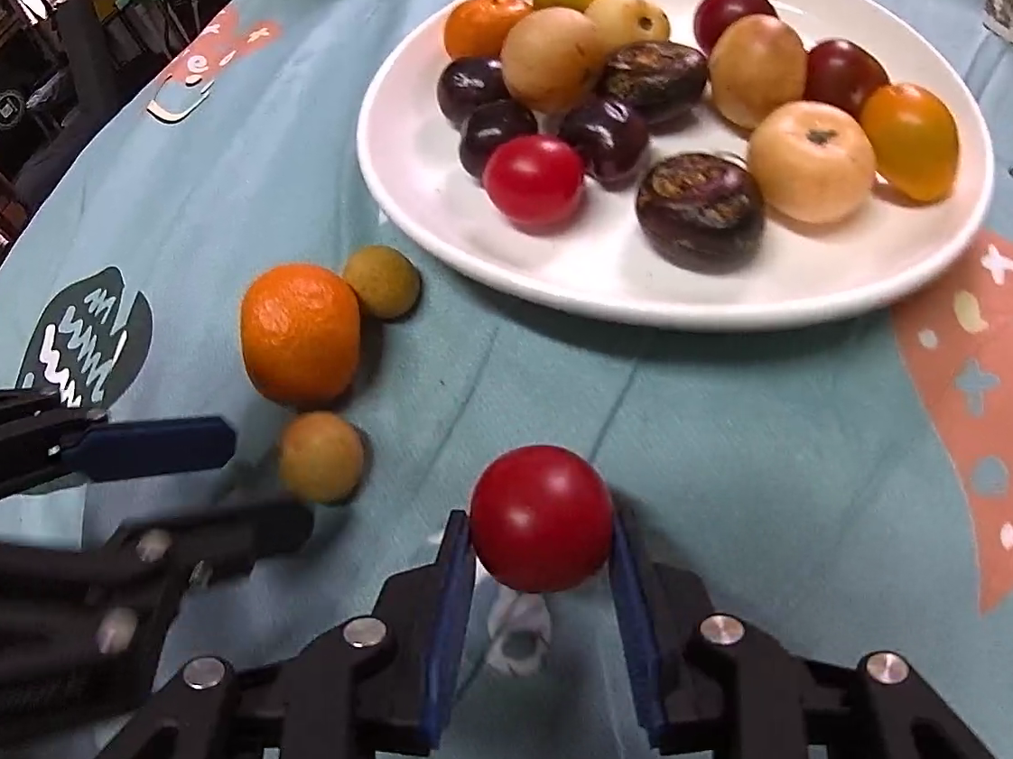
To bring the smooth red tomato near x=534, y=173 horizontally closer to the yellow-green fruit near x=379, y=275, is moving it rightward in the image the wrong way?
yes
If you removed whichever of the smooth red tomato near x=534, y=173 or the yellow-green fruit near x=379, y=275 is further right in the image, which would remain?
the yellow-green fruit
